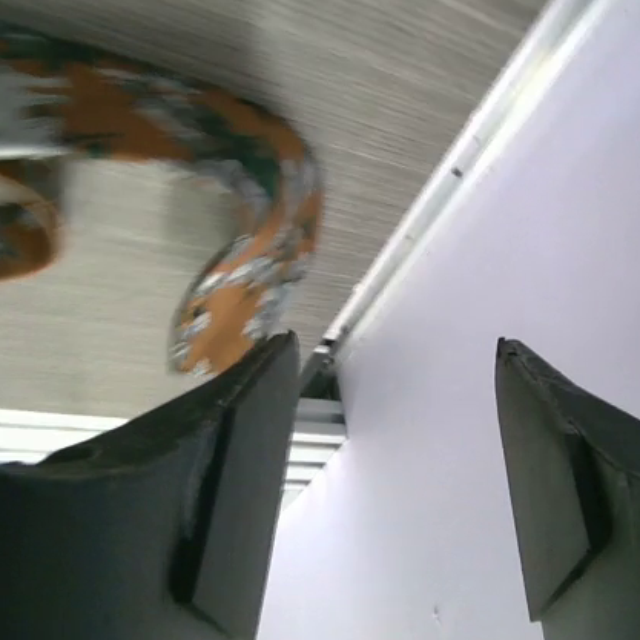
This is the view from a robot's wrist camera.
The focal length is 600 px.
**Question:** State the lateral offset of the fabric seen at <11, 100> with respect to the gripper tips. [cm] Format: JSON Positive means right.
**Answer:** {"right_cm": -9.6}

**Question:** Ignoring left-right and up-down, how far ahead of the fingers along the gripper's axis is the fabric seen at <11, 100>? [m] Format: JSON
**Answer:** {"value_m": 0.047}

